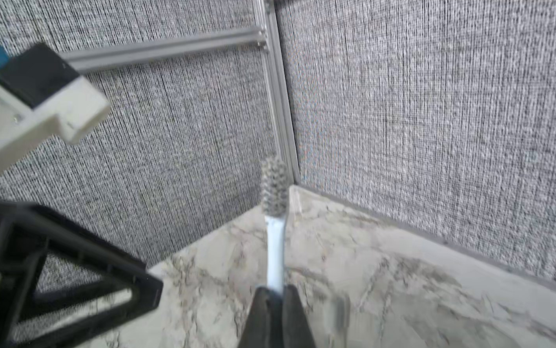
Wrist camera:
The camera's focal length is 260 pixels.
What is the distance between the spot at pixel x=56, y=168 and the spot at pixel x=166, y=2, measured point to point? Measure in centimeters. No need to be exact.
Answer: They're about 36 cm apart.
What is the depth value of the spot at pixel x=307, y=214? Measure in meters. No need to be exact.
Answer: Its depth is about 0.63 m.
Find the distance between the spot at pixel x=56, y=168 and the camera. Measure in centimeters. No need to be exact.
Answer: Maybe 47 cm.
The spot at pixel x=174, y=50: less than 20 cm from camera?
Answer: no
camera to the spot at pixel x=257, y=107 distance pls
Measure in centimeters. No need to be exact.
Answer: Depth: 68 cm.
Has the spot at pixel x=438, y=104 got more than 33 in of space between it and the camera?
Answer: no
